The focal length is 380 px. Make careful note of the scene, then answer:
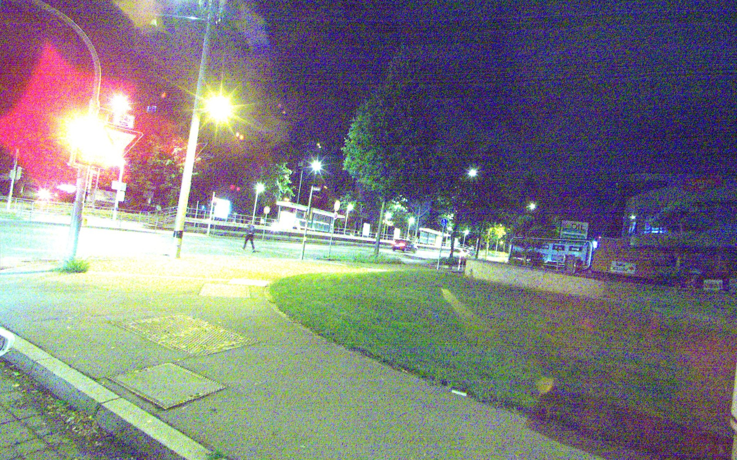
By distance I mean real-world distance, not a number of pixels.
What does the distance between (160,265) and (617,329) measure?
10.8 m

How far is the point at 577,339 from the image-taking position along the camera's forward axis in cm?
517

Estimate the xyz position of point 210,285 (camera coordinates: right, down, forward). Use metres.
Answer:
(-3.53, 0.97, 8.36)

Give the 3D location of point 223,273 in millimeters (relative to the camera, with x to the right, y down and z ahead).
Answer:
(-4083, 874, 10509)

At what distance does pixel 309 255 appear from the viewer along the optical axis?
24.7 m

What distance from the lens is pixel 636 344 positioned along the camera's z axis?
200 inches

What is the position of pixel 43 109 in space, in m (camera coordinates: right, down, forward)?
(-36.66, -14.10, 42.48)

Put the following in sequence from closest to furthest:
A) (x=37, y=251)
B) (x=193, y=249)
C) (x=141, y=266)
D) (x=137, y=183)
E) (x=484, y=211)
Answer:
(x=141, y=266) → (x=37, y=251) → (x=193, y=249) → (x=484, y=211) → (x=137, y=183)

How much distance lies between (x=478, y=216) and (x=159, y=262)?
30592mm

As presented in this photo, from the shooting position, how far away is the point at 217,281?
29.2 feet

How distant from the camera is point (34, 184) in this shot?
49.5 meters

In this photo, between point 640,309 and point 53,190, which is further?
point 53,190

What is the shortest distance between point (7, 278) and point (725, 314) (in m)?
13.7

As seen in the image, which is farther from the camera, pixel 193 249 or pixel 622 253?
pixel 622 253

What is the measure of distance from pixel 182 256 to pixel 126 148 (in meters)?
6.05

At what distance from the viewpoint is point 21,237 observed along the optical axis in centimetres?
1393

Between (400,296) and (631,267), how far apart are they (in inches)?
2399

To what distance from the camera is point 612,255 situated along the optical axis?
56224mm

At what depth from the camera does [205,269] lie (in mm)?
10910

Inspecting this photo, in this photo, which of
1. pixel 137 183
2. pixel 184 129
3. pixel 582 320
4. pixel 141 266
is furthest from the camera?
pixel 137 183

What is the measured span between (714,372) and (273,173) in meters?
55.4

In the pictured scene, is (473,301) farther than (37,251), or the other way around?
(37,251)

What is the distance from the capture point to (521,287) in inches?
282
